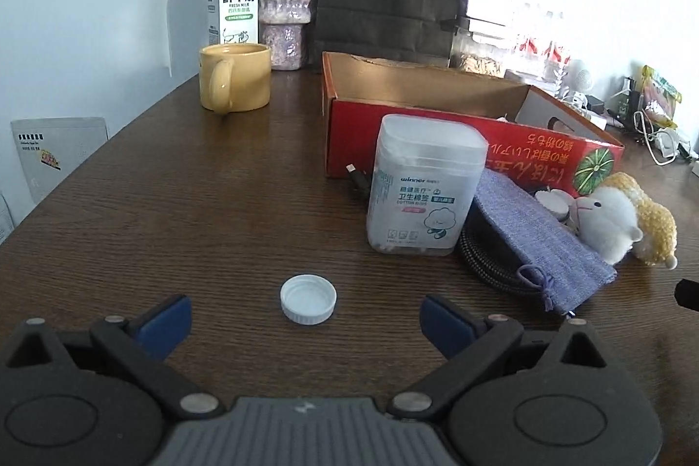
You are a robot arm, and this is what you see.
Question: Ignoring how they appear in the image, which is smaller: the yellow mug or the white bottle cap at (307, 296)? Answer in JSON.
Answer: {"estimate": "white bottle cap"}

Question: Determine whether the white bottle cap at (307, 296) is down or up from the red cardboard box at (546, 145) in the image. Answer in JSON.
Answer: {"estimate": "down"}

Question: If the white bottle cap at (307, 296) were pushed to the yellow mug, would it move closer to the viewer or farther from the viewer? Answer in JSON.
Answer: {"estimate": "farther"}

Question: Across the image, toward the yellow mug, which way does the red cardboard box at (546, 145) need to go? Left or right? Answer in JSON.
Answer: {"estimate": "left"}

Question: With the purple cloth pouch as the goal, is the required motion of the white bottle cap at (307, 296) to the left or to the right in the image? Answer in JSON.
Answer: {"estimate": "right"}

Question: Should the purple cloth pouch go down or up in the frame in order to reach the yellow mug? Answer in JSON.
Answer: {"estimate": "up"}

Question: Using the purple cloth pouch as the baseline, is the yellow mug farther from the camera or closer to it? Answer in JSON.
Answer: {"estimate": "farther"}

